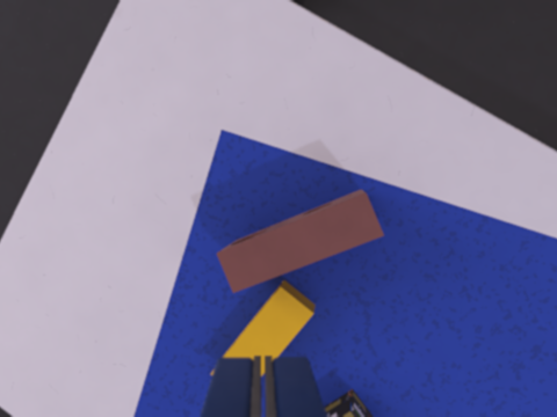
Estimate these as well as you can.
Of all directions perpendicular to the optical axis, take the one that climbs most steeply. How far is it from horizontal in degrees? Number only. 9
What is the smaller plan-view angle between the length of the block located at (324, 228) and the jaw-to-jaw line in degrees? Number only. 23
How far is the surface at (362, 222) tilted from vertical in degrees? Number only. 90
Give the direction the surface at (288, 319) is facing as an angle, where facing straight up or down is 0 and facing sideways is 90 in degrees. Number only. 0
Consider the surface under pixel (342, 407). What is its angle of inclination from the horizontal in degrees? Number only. 90
